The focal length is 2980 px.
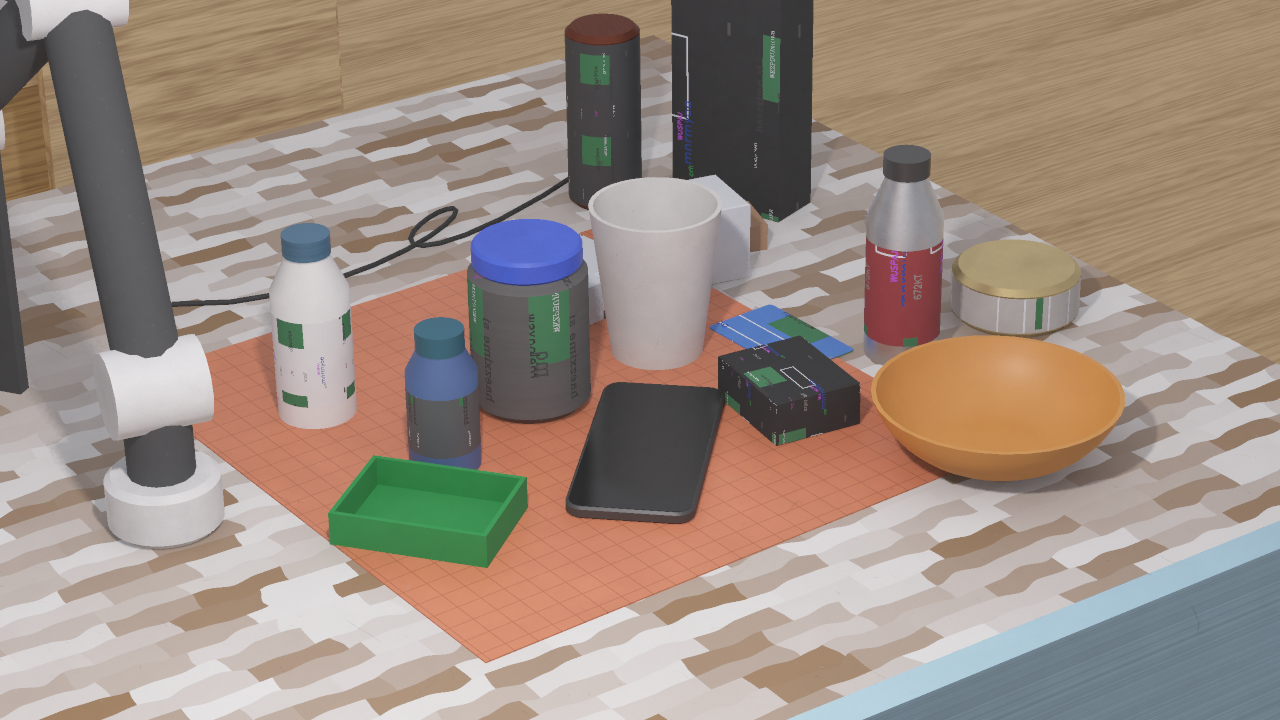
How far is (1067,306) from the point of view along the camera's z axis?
195.0 cm

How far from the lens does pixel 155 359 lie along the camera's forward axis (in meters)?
1.692

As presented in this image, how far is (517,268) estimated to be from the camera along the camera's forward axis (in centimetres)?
180.0

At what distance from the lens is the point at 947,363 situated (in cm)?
185.6

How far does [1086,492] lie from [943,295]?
27.4 centimetres

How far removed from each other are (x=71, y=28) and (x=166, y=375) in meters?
0.204

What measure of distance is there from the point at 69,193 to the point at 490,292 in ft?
1.624

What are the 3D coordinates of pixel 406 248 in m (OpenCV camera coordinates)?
(-0.163, -0.078, 2.076)

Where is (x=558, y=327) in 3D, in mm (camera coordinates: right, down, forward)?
(-50, -20, 1821)

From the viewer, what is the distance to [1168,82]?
446.8cm

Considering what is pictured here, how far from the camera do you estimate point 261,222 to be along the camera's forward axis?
2.126 metres

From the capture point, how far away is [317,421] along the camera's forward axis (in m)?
1.848

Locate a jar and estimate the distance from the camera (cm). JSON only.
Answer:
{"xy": [529, 320], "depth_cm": 181.3}

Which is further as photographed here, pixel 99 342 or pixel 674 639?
pixel 99 342

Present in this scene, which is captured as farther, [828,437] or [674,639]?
[828,437]

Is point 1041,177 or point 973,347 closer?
point 973,347

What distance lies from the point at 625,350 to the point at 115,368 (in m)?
0.369

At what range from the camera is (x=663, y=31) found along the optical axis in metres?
4.682
